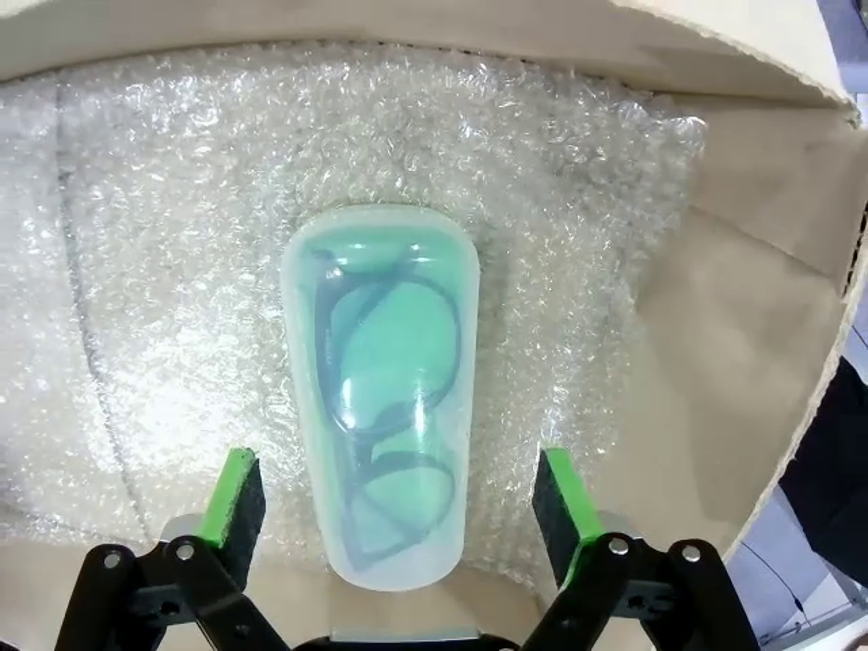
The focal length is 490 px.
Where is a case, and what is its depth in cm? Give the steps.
Location: (383, 393)
Endpoints: (296, 393), (471, 402)
Size in pixels = sqrt((471 - 296)^2 + (402 - 393)^2) = 175 px
Physical size: about 6.2 cm
Depth = focal length * physical size / size in pixels = 490 * 6.2 / 175 = 17.4 cm
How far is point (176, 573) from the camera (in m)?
0.08
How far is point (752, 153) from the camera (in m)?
0.11
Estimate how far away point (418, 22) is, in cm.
10.1
